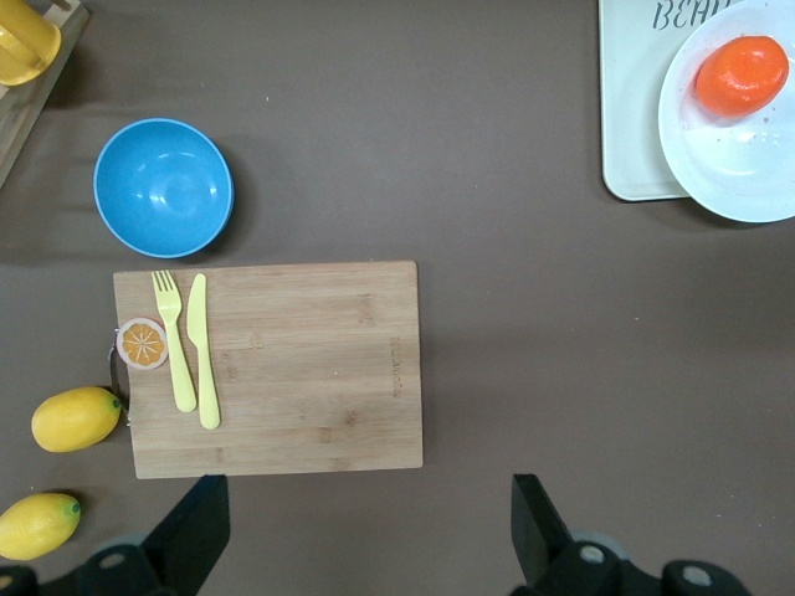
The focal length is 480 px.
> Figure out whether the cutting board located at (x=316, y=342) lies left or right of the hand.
That's left.
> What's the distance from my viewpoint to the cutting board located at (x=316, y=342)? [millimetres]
Roughly 533 millimetres.
